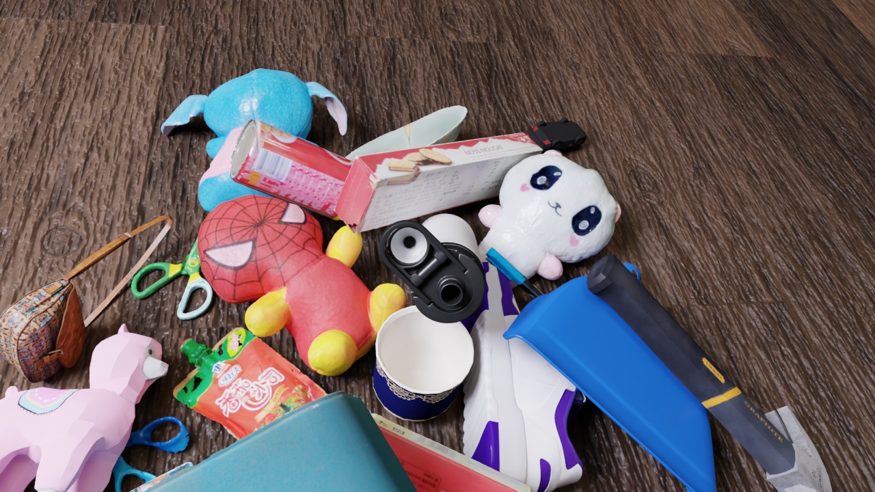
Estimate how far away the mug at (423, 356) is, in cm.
58.7
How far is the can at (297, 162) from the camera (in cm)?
64.9
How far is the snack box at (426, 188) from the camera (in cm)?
69.4
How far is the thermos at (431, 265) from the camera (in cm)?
59.1
